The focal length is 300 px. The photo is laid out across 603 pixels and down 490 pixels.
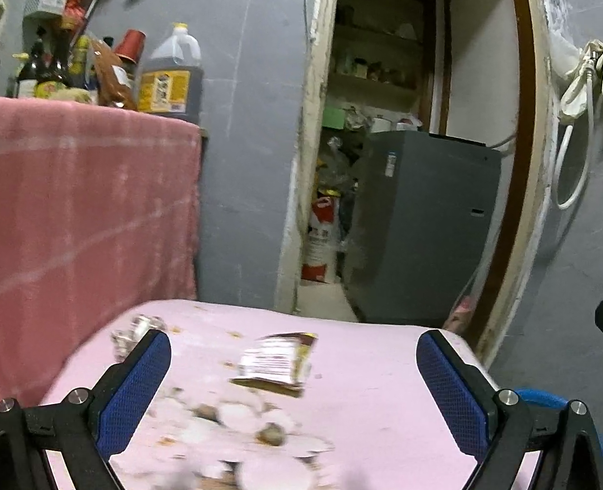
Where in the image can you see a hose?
(589,75)

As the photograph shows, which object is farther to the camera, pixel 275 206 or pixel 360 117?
pixel 360 117

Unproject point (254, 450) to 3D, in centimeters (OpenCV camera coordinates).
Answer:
(-3.3, 14.9, 17.7)

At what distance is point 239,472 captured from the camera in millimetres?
155

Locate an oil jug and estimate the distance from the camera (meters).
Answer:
[170,76], 0.507 meters

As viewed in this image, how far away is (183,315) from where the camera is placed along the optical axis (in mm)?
327

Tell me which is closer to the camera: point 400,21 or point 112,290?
point 112,290

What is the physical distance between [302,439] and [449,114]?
1.922 meters

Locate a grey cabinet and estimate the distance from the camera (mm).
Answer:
(425, 231), 1097 mm

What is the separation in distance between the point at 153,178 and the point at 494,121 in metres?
1.430

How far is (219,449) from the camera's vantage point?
17.2 cm

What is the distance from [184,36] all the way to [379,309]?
3.846 ft

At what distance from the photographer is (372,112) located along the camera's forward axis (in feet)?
5.995

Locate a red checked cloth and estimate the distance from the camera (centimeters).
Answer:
(46, 231), 18.7 centimeters

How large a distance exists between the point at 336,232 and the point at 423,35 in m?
1.563

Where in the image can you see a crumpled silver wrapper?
(139, 329)

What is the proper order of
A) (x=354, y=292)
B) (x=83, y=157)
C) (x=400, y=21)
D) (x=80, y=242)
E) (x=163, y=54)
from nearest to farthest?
(x=83, y=157), (x=80, y=242), (x=163, y=54), (x=354, y=292), (x=400, y=21)

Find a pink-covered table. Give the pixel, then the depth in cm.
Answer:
(386, 406), 24.2 cm

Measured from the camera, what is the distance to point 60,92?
0.368 meters

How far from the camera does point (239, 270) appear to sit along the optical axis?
2.409 ft

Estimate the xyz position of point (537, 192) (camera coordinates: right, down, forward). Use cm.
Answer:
(71.6, -16.1, 68.3)

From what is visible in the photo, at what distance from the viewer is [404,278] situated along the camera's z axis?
115.8 centimetres

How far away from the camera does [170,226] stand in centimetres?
47.7
